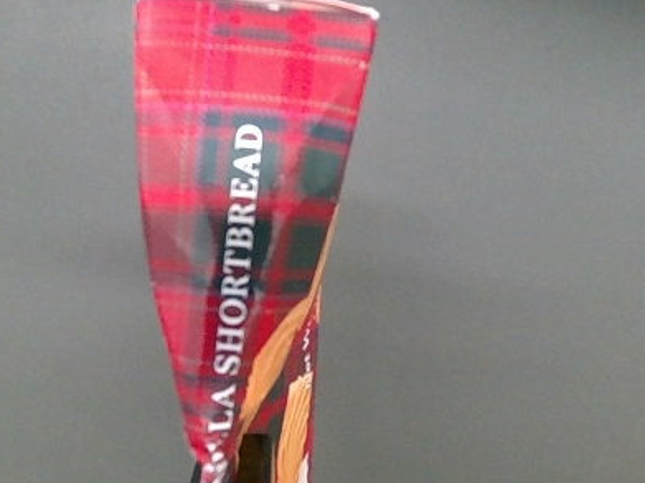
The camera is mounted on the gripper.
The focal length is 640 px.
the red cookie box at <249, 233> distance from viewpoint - 105mm.
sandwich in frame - No.
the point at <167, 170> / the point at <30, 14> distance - 466mm.
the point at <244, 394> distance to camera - 108mm.
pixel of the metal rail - Can't see any metal rail.
